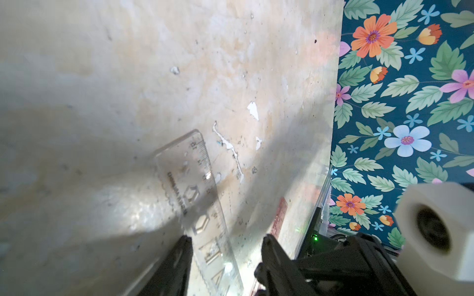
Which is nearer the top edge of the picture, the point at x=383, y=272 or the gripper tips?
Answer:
The gripper tips
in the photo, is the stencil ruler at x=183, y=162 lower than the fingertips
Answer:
No
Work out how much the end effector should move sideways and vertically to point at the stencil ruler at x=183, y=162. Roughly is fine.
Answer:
Left: 24 mm, up: 44 mm
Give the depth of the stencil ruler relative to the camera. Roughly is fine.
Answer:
About 85 mm
